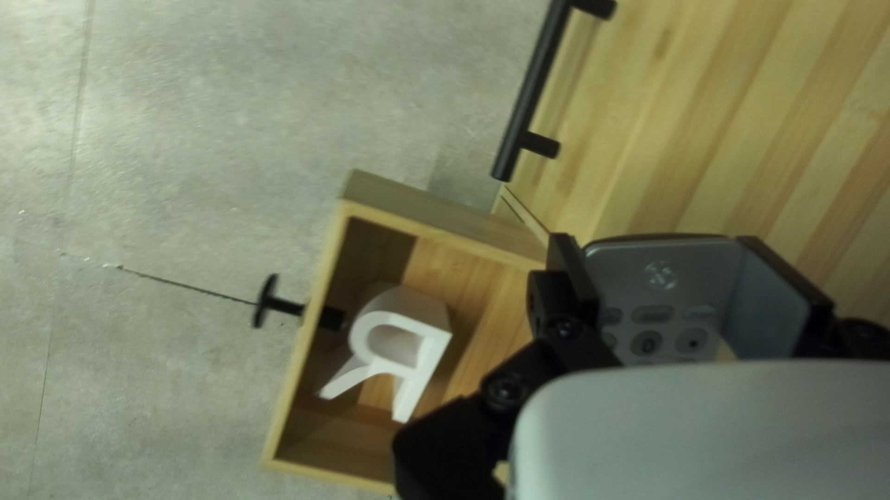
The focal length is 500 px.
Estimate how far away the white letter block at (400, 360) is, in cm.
28.2
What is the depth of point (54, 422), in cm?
41.3
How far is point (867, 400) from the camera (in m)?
0.07
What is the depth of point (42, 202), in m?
0.35
